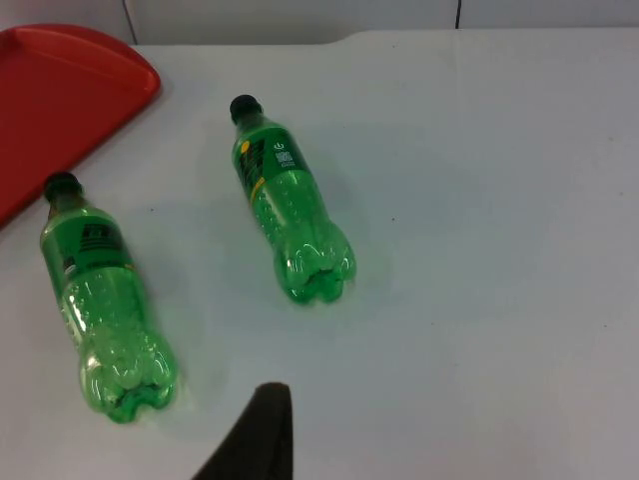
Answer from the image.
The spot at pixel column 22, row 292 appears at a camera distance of 499mm.
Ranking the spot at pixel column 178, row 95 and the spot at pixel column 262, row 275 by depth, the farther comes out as the spot at pixel column 178, row 95.
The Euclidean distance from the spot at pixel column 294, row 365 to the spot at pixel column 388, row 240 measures 140mm.
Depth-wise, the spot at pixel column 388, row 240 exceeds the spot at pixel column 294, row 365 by 72mm.
